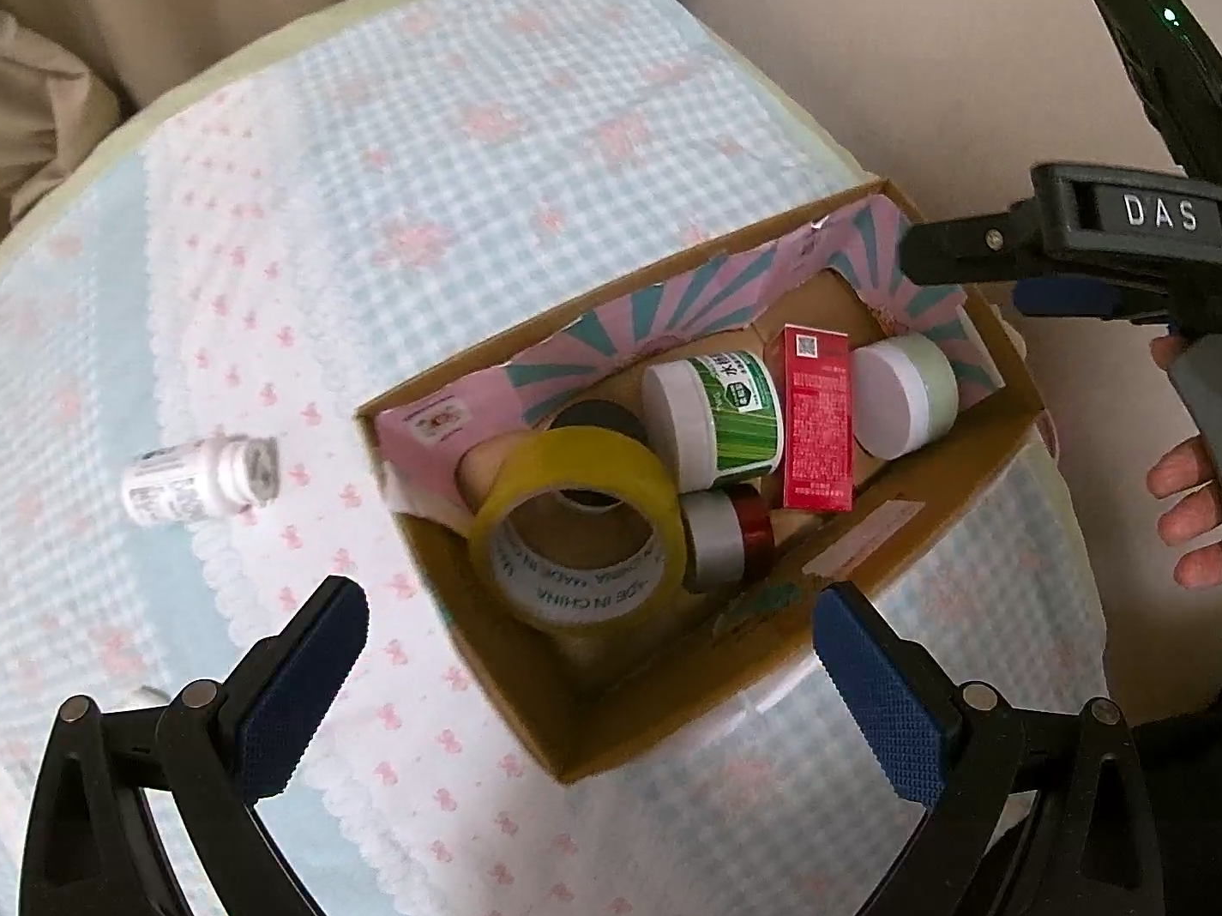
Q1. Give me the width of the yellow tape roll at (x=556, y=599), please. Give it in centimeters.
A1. 9.1 centimeters.

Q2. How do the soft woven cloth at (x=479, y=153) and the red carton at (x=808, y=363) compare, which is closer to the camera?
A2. The red carton.

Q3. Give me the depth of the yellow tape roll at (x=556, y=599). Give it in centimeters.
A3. 24.9 centimeters.

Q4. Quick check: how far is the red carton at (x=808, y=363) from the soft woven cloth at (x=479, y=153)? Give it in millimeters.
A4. 271 millimeters.

